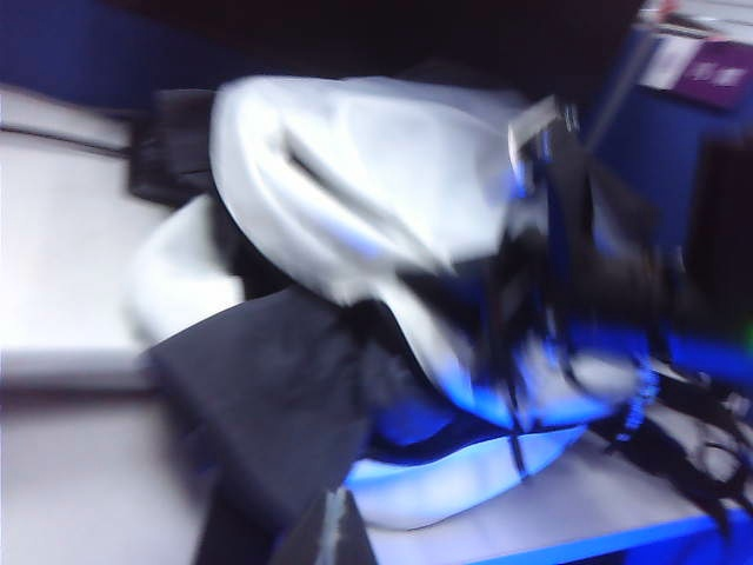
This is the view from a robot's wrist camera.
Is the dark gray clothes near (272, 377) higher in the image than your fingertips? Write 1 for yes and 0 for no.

1.

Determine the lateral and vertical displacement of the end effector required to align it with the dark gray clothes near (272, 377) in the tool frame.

Left 1.9 in and down 3.6 in.

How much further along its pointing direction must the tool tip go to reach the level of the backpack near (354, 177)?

~9.2 in.

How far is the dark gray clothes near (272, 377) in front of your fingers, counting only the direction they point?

~5.7 in.

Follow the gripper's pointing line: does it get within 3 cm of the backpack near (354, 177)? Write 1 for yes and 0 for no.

1

